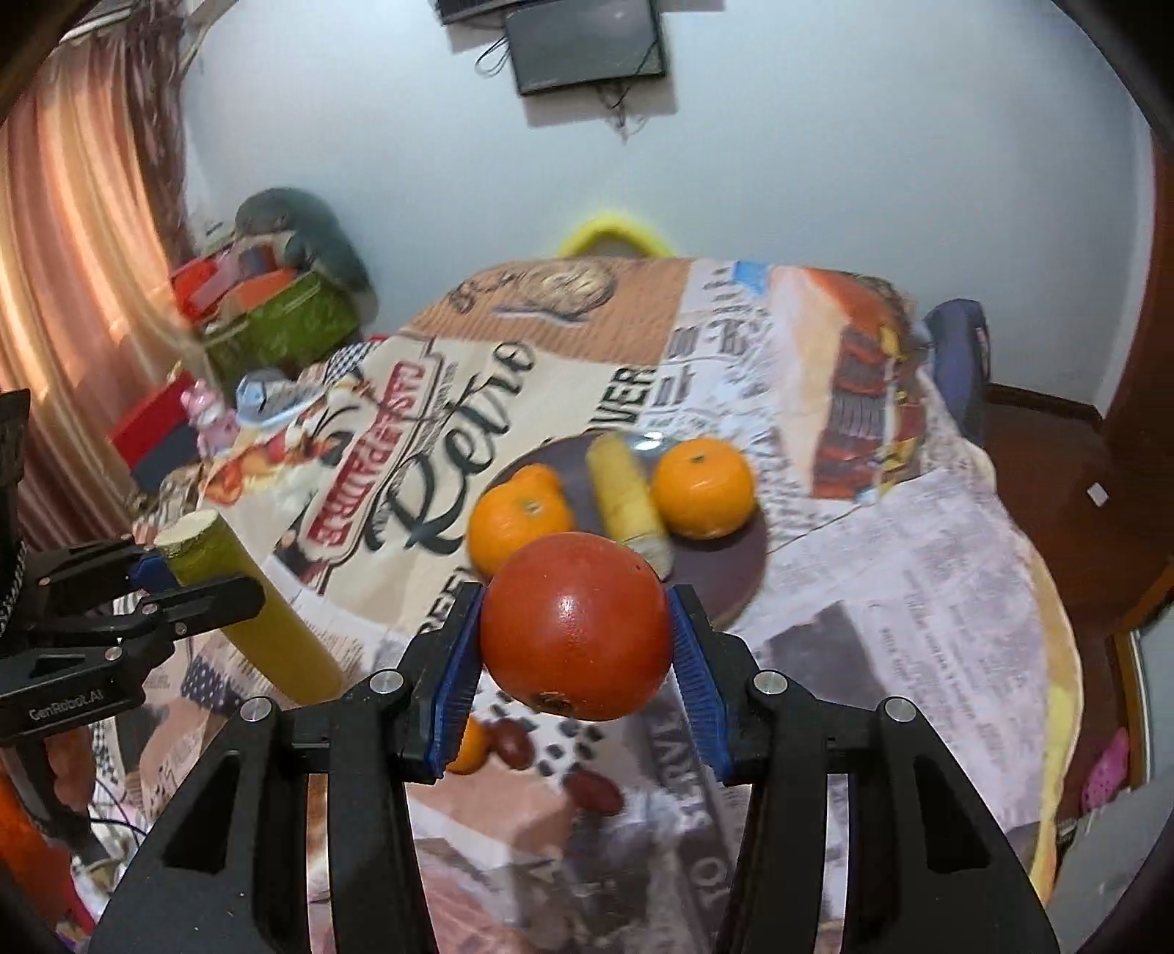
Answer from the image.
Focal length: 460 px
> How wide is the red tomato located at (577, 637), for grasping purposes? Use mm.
45 millimeters
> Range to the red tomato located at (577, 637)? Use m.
0.090 meters
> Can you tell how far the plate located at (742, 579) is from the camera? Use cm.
24.6 centimeters
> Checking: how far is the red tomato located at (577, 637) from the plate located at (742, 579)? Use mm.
184 millimeters
